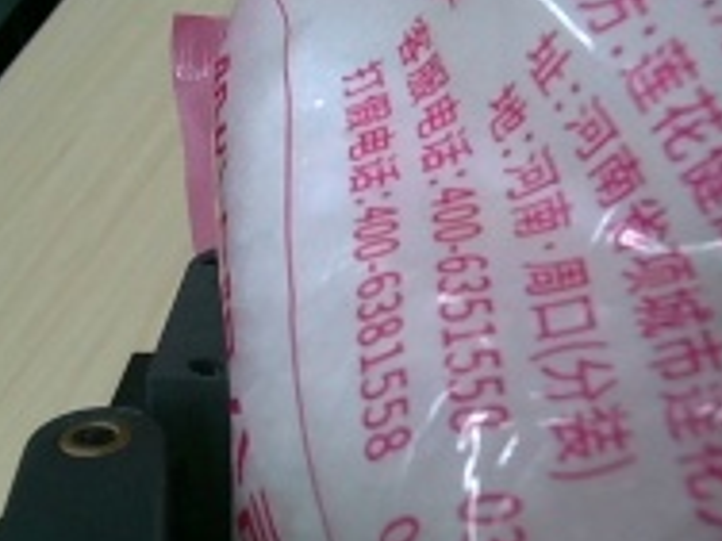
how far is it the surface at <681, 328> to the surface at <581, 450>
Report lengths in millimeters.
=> 12 mm.
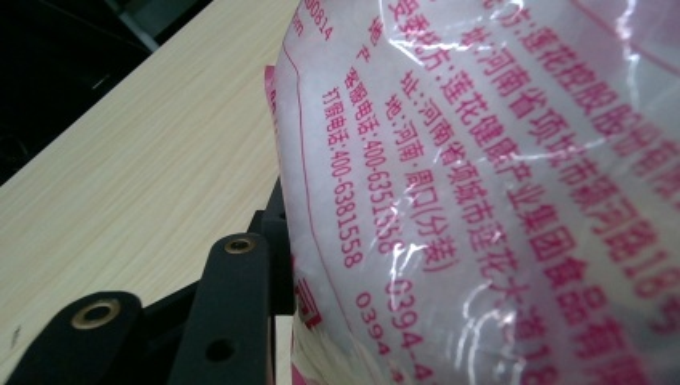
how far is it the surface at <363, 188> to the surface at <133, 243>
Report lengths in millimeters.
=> 225 mm.
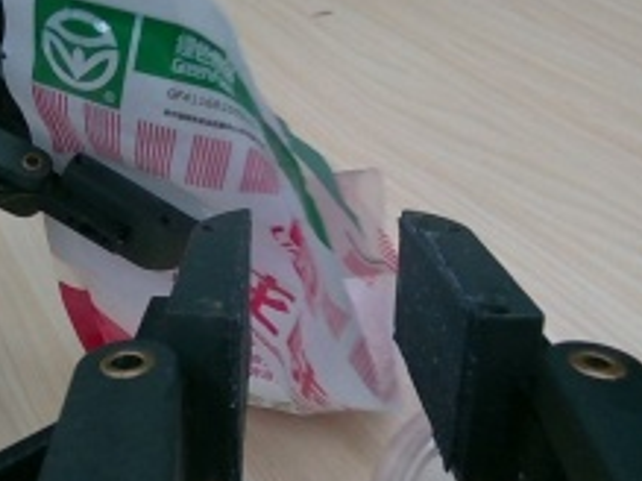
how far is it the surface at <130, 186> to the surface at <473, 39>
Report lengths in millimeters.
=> 345 mm.
